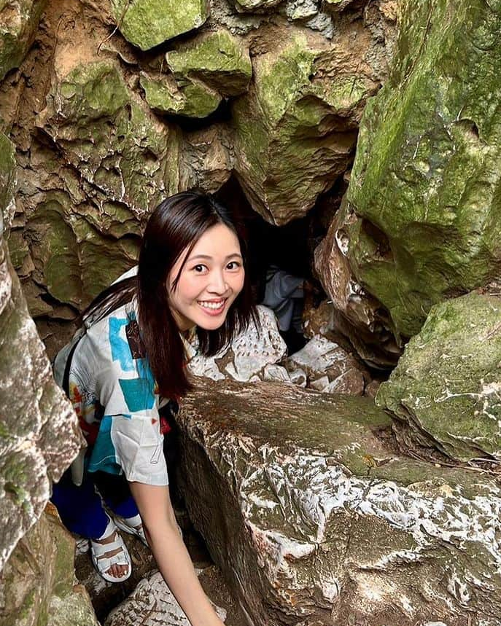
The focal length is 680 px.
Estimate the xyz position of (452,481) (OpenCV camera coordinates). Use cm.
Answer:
(72, 59, 243)

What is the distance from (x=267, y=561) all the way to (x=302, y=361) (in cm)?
186

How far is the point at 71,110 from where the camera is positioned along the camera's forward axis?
3.53 meters

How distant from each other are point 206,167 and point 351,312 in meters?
1.21

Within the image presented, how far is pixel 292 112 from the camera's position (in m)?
3.50

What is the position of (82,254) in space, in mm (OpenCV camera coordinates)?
(-1015, -355, 4097)

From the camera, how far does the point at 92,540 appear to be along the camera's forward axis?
308 centimetres

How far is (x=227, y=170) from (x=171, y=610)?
2.41m

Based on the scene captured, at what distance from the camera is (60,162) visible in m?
3.77

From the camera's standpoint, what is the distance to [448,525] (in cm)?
232

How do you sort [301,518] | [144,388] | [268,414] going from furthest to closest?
[268,414]
[301,518]
[144,388]

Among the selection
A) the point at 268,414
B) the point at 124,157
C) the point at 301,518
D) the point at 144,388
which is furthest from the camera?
the point at 124,157

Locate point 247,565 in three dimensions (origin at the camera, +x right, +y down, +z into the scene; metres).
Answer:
(-0.01, 0.98, 2.68)

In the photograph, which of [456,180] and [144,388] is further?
[456,180]

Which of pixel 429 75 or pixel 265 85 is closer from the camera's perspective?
pixel 429 75

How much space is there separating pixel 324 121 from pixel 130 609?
2521mm

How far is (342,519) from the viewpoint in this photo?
2.46 metres

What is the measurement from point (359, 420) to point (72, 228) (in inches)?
80.8

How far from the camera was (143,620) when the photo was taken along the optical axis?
279 cm

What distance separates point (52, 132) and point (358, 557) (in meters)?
2.62

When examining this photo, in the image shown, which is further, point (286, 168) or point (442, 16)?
point (286, 168)

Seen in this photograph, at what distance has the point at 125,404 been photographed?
2112mm

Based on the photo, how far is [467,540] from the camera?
2.29m
